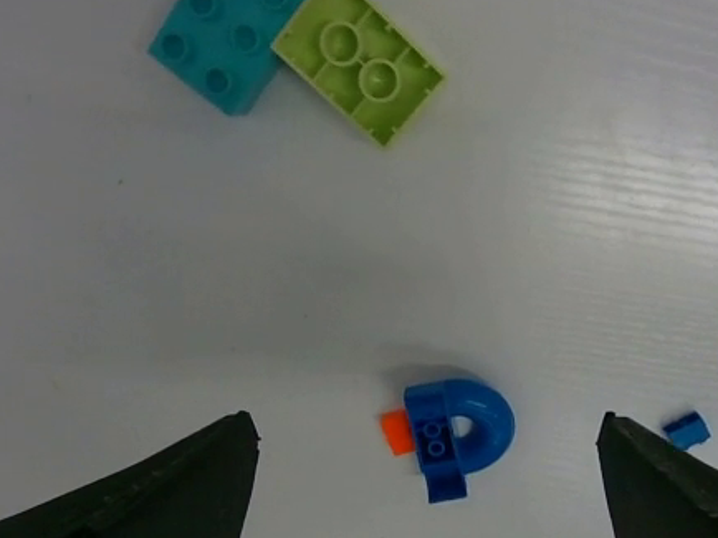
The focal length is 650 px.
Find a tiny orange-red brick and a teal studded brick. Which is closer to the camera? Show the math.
Tiny orange-red brick: pixel (397, 432), depth: about 26.3 cm
Teal studded brick: pixel (232, 20), depth: about 20.1 cm
Comparison: 20.1 < 26.3
Closer to the camera: teal studded brick
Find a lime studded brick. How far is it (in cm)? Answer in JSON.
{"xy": [361, 57], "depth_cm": 20.4}
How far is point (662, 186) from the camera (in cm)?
23.5
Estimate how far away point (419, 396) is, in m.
0.244
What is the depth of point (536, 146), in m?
0.231
